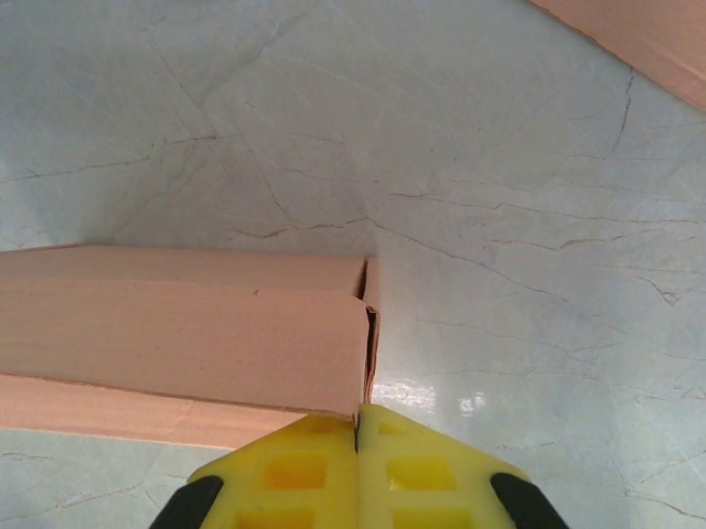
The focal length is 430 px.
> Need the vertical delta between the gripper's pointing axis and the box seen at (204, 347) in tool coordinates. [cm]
Target offset 1.9 centimetres up.
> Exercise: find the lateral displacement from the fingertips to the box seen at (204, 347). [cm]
Approximately 3.0 centimetres to the left.
